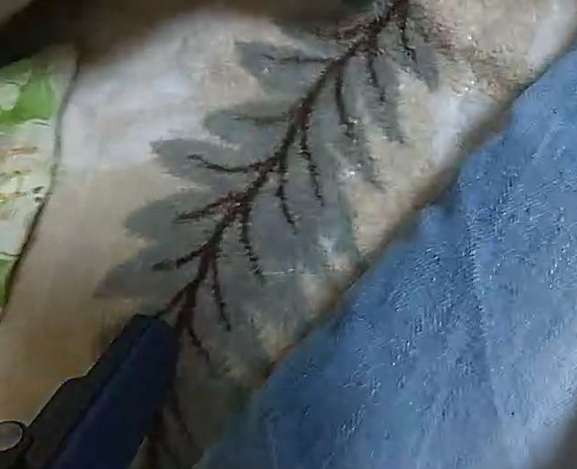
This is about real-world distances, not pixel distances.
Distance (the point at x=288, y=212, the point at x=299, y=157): 1.6 cm
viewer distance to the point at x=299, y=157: 14.9 cm
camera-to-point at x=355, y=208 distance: 14.2 cm
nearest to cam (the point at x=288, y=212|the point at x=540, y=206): The point at x=540, y=206
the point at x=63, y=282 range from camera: 15.8 cm
